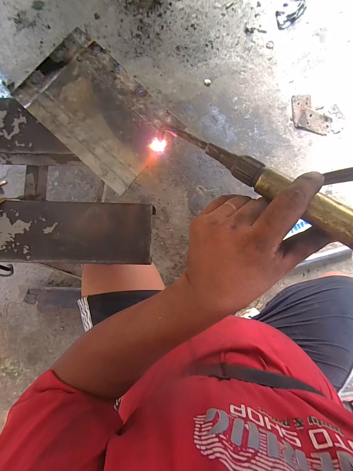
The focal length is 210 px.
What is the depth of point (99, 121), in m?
0.351
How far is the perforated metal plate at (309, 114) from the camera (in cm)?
87.5
